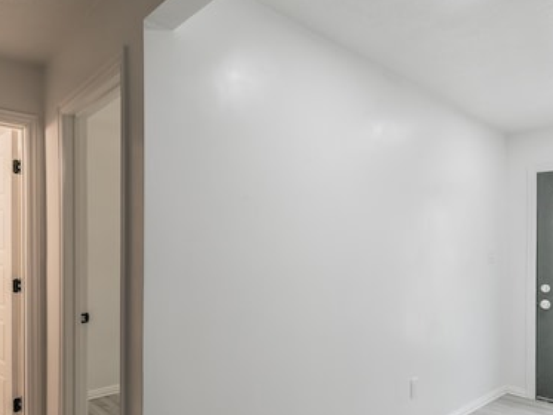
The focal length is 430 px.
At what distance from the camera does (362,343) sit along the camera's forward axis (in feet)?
8.48

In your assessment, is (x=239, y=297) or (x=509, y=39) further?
(x=509, y=39)

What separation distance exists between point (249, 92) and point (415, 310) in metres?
1.94

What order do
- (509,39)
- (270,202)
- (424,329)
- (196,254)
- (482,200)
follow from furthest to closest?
(482,200)
(424,329)
(509,39)
(270,202)
(196,254)

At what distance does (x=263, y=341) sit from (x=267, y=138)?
3.26ft

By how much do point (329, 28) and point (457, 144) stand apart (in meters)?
1.75

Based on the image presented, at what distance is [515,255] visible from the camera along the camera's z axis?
4284 millimetres

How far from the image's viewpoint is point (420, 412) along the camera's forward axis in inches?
120

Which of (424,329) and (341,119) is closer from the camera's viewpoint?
(341,119)

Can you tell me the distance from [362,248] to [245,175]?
99 centimetres

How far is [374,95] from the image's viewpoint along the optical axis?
2.83 meters

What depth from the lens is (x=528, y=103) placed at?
11.8 feet

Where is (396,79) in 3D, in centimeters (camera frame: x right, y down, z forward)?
(80, -84, 304)

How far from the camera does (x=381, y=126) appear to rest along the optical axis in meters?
2.88

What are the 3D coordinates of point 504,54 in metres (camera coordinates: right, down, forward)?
(1.35, -0.90, 2.76)

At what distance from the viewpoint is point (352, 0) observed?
2.19 meters

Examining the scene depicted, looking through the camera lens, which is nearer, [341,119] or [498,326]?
[341,119]

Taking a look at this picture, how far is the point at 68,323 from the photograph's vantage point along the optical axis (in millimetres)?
2365

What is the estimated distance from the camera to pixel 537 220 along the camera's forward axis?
4.19 m

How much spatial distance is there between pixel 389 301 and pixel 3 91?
8.98 feet

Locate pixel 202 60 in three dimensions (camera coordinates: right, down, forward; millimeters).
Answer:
(-324, -624, 1900)

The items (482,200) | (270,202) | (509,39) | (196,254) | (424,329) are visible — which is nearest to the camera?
(196,254)

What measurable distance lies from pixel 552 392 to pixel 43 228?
448 centimetres
